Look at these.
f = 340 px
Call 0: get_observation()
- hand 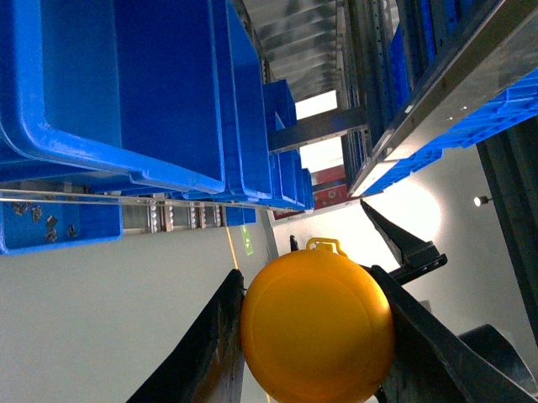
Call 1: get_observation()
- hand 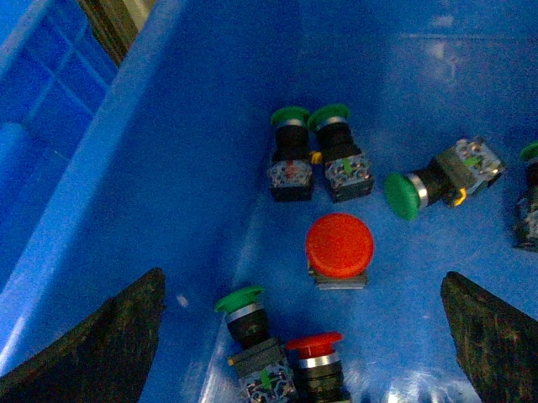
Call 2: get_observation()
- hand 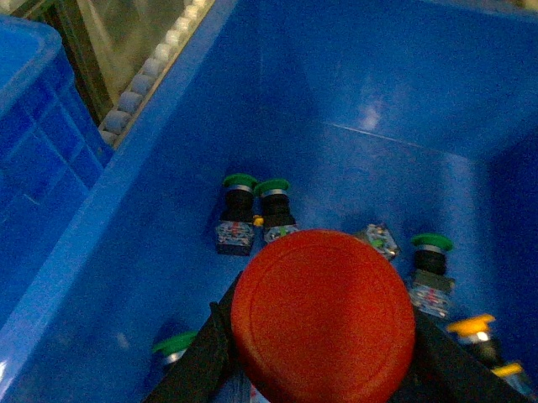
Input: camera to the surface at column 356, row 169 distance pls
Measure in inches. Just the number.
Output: 16.2
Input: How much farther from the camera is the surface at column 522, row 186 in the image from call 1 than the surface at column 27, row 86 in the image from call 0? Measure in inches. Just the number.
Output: 3.5
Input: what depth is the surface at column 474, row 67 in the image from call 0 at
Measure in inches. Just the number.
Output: 13.3
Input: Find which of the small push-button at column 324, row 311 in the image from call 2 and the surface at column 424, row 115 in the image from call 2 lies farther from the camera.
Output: surface at column 424, row 115 in the image from call 2
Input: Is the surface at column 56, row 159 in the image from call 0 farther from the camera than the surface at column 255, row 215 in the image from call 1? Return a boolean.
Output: false
